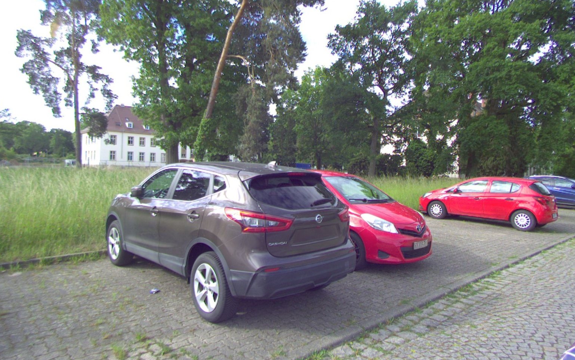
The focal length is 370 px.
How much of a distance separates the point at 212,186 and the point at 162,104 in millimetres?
29531

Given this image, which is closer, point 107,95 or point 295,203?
point 295,203

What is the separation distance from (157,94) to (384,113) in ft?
61.9

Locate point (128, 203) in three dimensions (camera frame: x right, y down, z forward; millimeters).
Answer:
(-2297, 322, 5324)

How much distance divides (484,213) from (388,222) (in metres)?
7.48

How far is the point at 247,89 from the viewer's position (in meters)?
27.3

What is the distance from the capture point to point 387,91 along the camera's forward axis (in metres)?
36.3

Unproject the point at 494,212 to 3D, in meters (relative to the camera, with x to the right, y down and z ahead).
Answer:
(6.24, 0.94, 11.50)

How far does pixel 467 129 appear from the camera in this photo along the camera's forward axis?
39677mm

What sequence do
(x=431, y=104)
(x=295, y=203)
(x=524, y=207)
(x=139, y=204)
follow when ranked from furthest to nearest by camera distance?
(x=431, y=104), (x=524, y=207), (x=139, y=204), (x=295, y=203)

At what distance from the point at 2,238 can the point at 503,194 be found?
40.1ft

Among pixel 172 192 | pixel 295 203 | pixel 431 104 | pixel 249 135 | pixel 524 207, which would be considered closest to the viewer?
pixel 295 203

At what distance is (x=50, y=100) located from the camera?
3974cm

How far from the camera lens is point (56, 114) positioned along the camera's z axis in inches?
1592

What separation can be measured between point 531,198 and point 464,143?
30049 mm

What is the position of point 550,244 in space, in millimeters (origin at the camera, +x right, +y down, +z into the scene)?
(5948, 1387, 8688)

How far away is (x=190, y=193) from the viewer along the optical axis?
14.8 ft

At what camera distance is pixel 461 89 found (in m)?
39.3

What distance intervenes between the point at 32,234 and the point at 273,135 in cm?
5338

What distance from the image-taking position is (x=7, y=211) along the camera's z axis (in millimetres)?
6726

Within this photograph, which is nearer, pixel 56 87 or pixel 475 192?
pixel 475 192

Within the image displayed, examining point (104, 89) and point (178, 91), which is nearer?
point (178, 91)

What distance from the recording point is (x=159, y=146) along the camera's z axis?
30073 millimetres
